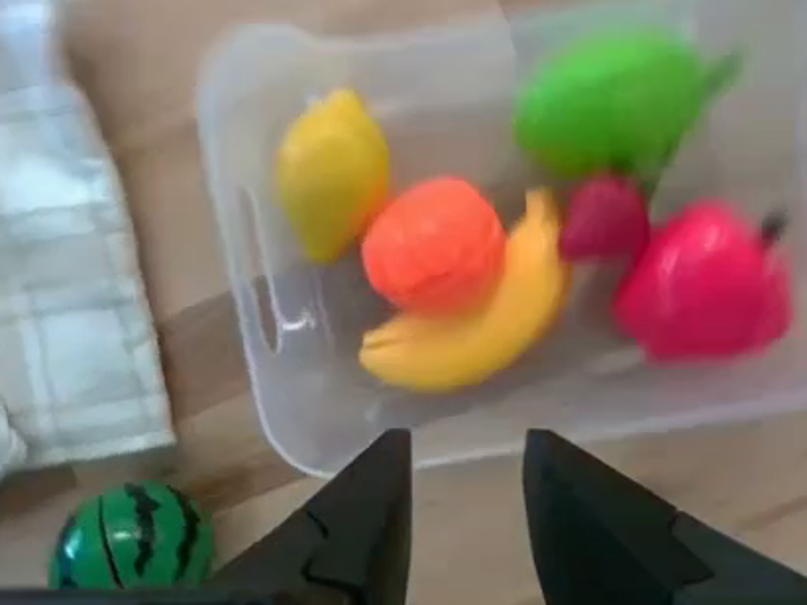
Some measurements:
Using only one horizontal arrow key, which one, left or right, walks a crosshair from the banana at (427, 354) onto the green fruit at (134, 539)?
left

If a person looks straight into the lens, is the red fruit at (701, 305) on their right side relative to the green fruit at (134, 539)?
no

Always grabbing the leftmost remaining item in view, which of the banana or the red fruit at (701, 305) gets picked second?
the red fruit

